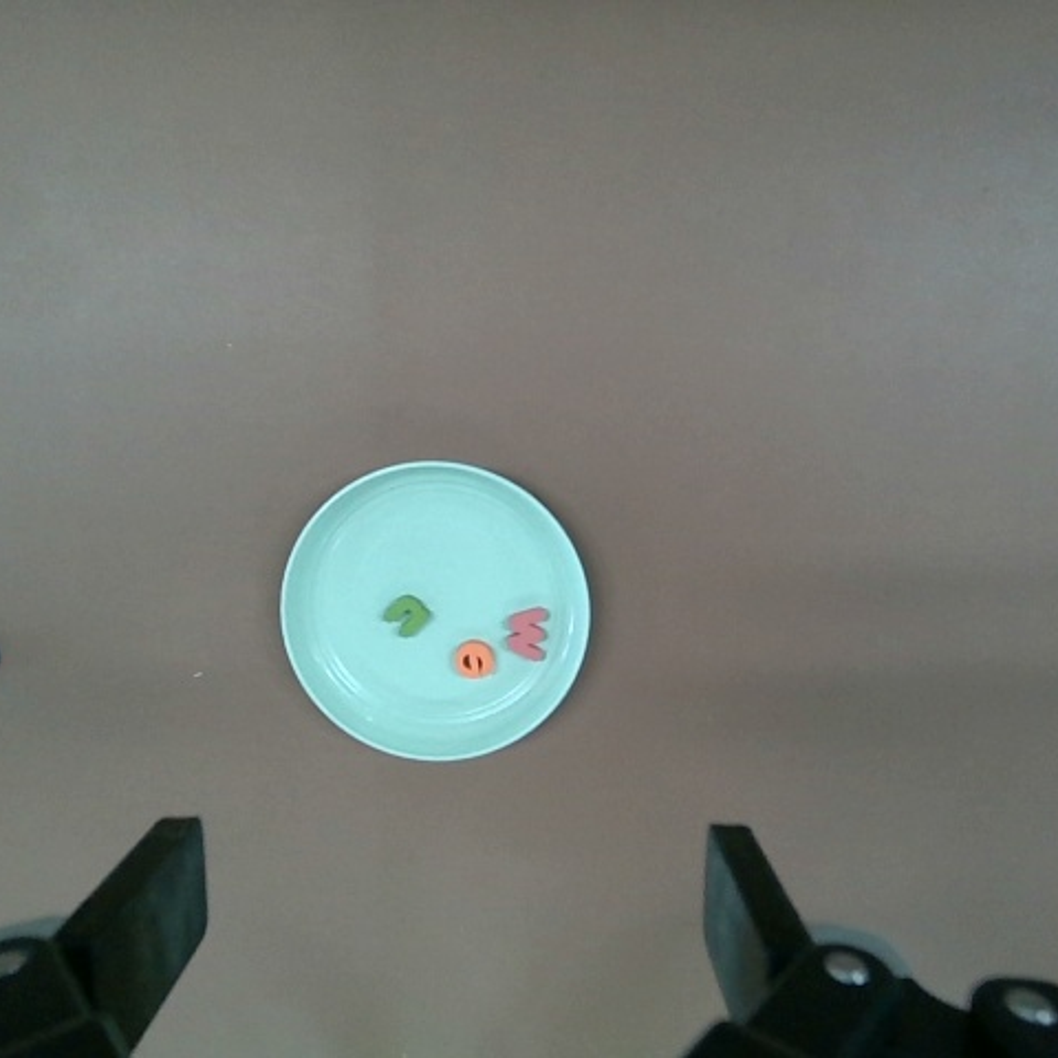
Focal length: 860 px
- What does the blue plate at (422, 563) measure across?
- approximately 7.8 in
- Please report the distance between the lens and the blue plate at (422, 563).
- approximately 22.1 in
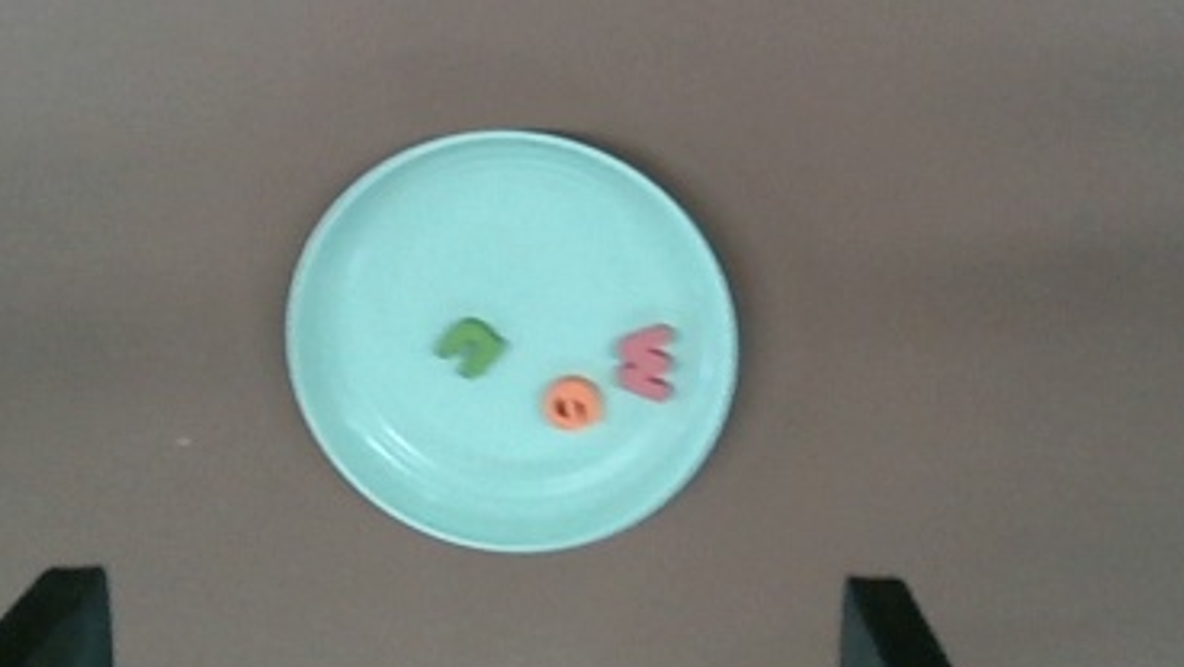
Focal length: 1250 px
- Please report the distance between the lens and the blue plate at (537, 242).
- approximately 22.0 in
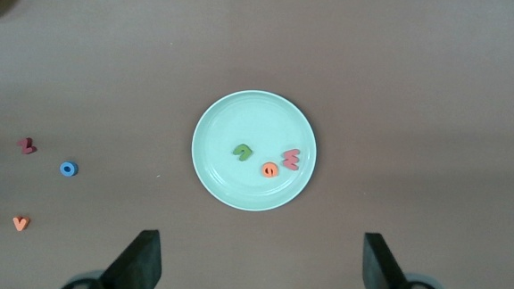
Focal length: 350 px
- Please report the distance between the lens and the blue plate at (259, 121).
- approximately 22.0 in
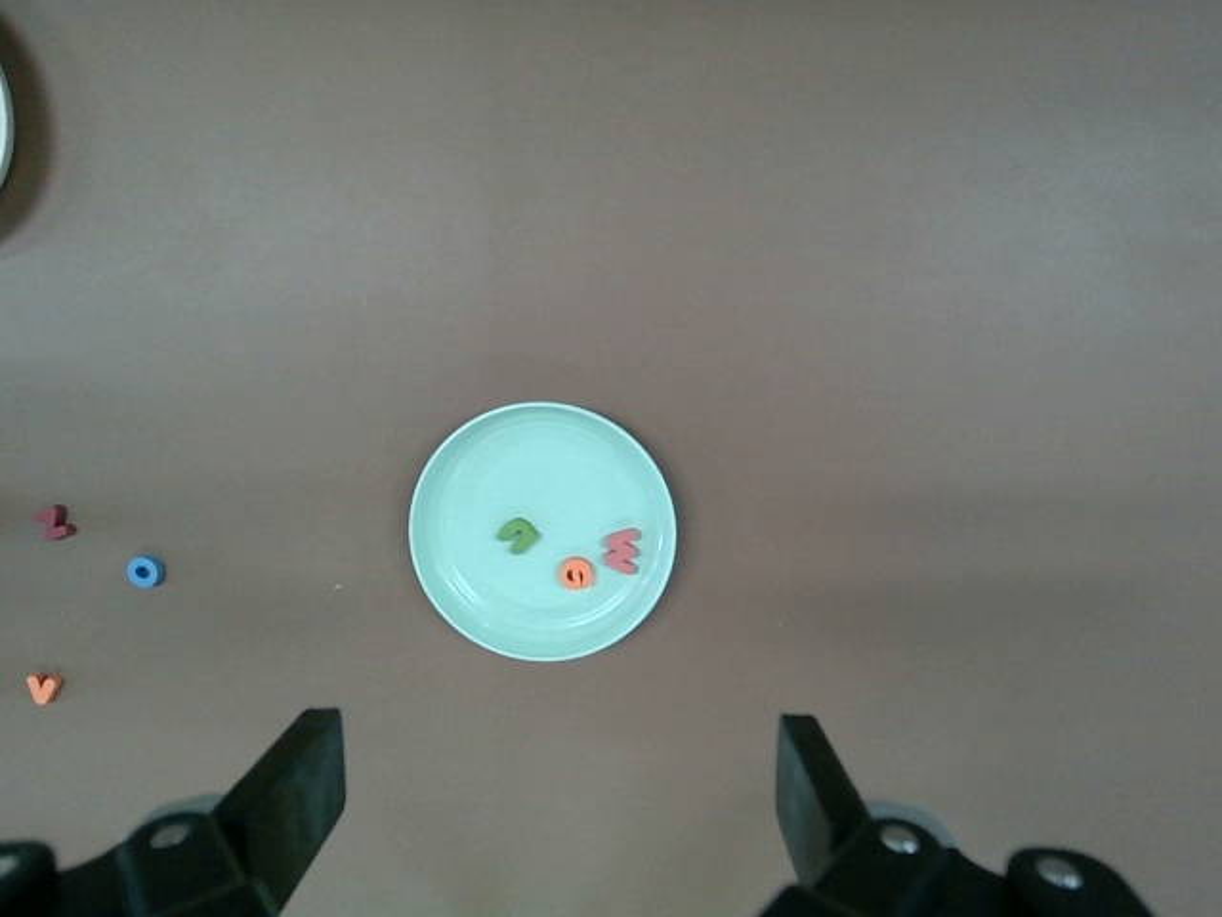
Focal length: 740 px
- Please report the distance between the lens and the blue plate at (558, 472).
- approximately 22.0 in
